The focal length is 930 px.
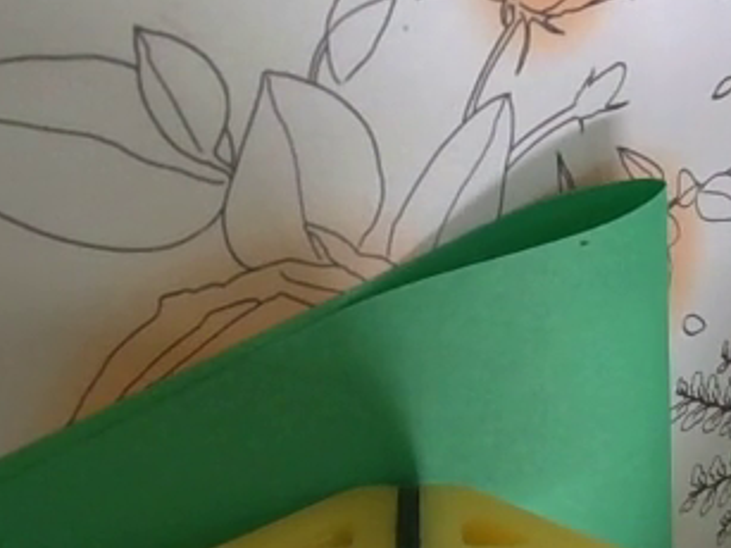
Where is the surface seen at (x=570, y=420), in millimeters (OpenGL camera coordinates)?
(22, -16, -103)

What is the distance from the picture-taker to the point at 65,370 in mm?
72

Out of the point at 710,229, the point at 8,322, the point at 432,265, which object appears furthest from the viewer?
the point at 710,229

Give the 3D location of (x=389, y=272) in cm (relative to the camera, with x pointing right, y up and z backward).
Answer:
(0.2, 0.0, -8.6)

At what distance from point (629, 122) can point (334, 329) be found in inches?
1.56

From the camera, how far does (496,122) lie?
0.285 ft

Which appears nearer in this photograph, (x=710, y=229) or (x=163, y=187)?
(x=163, y=187)

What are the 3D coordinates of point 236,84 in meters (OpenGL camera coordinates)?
(-0.010, 0.015, -0.071)

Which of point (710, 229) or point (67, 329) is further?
point (710, 229)

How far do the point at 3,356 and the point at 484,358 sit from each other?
0.150 ft

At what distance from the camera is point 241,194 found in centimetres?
7.5

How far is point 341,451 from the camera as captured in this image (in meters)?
0.088

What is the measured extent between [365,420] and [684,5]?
0.179 feet

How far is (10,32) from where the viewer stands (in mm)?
61

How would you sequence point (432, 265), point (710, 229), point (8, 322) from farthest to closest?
1. point (710, 229)
2. point (432, 265)
3. point (8, 322)

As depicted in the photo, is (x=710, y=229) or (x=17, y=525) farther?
(x=710, y=229)

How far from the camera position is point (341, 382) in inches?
3.36

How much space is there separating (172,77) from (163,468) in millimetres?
32

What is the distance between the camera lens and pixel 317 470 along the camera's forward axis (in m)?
0.087

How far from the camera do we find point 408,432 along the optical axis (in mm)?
91

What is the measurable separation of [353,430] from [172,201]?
29mm

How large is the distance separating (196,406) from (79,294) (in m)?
0.014

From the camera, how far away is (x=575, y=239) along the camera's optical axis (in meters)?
0.094
